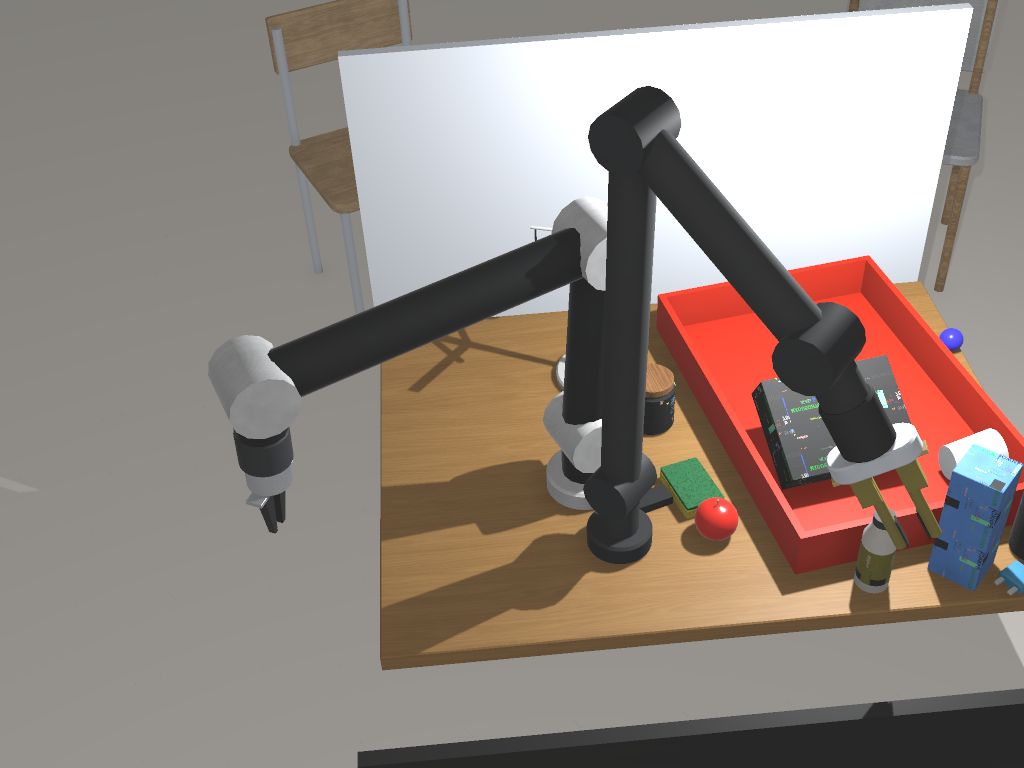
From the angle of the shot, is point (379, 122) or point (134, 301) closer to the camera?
point (379, 122)

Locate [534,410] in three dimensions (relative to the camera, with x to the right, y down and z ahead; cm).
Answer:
(3.7, 4.4, 205.5)

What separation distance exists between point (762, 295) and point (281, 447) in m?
0.627

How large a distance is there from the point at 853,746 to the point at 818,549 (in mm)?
344

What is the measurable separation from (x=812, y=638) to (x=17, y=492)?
2041mm

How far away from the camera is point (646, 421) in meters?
1.972

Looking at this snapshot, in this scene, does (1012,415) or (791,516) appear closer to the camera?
(791,516)

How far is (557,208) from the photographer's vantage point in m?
2.167

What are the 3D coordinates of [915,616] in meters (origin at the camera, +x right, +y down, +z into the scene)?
(0.561, 0.323, 1.718)

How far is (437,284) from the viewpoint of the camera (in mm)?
1565

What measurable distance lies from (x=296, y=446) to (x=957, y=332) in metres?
1.827

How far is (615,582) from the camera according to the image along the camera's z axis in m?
1.765

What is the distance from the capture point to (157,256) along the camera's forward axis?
4055 mm

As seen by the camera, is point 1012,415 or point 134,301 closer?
point 1012,415

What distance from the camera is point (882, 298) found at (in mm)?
2181

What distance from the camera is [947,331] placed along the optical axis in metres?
2.107

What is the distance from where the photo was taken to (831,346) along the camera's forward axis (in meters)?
1.301
